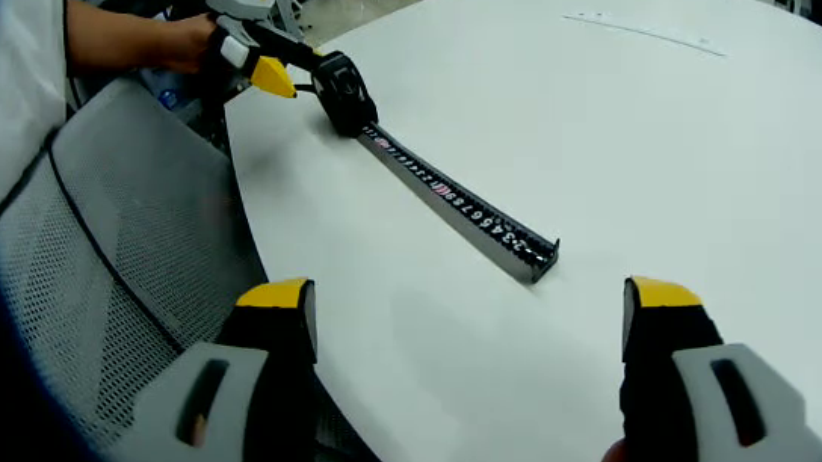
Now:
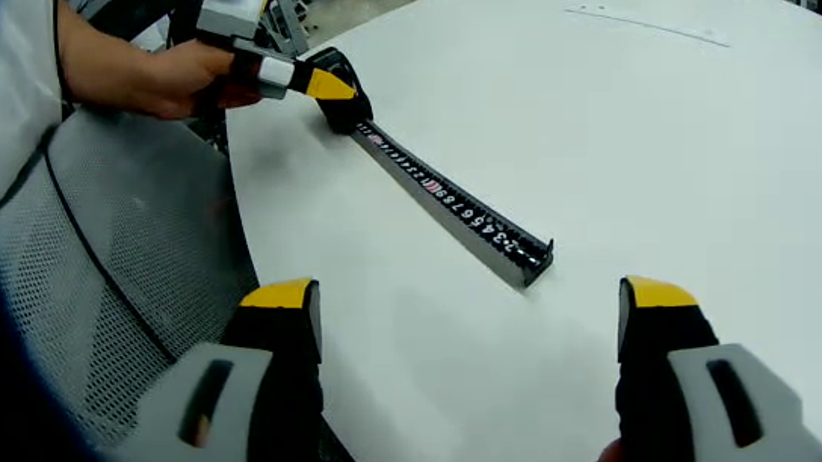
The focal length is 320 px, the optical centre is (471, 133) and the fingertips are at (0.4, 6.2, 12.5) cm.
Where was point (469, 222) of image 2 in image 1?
[478, 223]
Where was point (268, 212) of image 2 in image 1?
[273, 212]
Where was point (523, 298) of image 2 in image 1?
[530, 294]
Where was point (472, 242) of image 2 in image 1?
[481, 241]
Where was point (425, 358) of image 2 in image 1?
[427, 357]
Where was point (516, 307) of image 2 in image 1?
[521, 304]
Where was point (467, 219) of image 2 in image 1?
[477, 220]
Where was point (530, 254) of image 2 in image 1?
[537, 253]
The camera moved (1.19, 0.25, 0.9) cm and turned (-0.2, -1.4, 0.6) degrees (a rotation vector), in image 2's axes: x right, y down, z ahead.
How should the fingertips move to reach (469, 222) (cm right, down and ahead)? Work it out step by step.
Same point in image 1: (478, 223)
Lens distortion: small
Without the rotation = (478, 223) rotated by (0.2, 1.4, -0.6) degrees = (487, 222)
Shift in x = 487 - 469 = 18 px
Pixels from centre = 487 - 471 = 16 px
Depth = (focal length · move right - pixels from centre · move ahead) / shift = (320 · 1.19 - 16 · 0.9) / 18 = (380.8 - 14.4) / 18 = 366.4 / 18 = 20.4 cm
Right of the camera ≈ -0.1 cm
Down from the camera ≈ 5.9 cm
From the fingertips = (right, down, depth) - fingertips = (-0.1, 5.9, 20.4) - (0.4, 6.2, 12.5) = (-0.5, -0.3, 7.9) cm
Between the fingers? no
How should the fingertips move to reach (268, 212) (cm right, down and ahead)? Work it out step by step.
Same point in image 1: (273, 212)
Lens distortion: too large to triangulate
Depth by eye ≈ 25.6 cm
Right of the camera ≈ -19.5 cm
Down from the camera ≈ 7.6 cm
From the fingertips = (right, down, depth) - fingertips = (-19.5, 7.6, 25.6) - (0.4, 6.2, 12.5) = (-19.9, 1.4, 13.1) cm
Between the fingers? no
